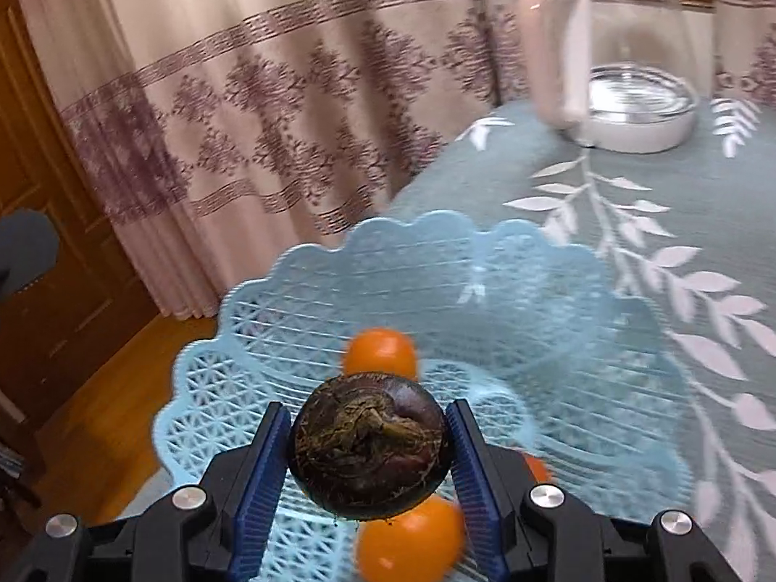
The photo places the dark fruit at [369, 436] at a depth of 0.100 meters.
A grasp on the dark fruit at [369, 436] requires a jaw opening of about 0.040 meters.
